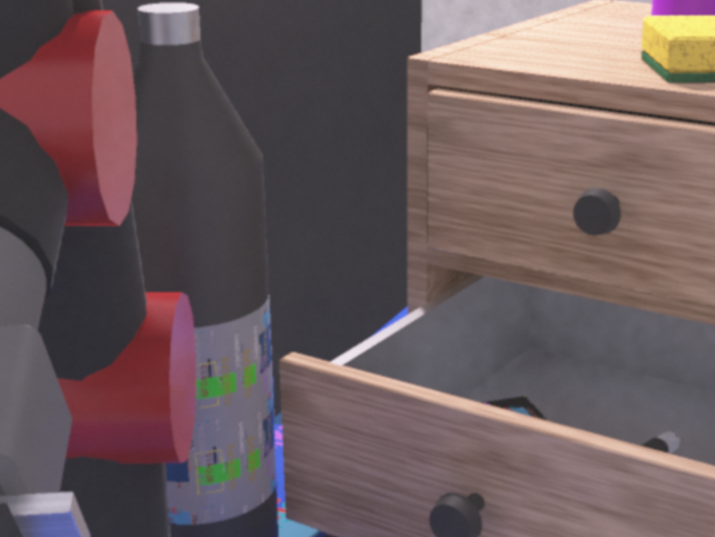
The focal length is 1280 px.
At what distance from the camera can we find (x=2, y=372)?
337mm

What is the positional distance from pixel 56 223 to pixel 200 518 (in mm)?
329

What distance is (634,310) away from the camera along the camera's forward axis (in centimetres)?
90.4

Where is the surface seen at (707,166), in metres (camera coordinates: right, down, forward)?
(0.194, -0.057, 0.700)

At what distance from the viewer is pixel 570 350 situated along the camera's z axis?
945 millimetres

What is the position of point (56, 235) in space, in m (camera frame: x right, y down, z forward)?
(-0.094, -0.010, 0.405)

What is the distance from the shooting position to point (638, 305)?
764 millimetres

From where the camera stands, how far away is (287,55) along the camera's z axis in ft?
4.10

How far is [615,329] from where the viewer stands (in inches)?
36.11

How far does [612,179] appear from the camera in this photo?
0.73 metres

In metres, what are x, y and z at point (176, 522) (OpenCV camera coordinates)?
(-0.098, 0.138, 0.700)

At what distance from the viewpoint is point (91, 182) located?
41.7 cm

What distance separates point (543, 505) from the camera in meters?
0.64
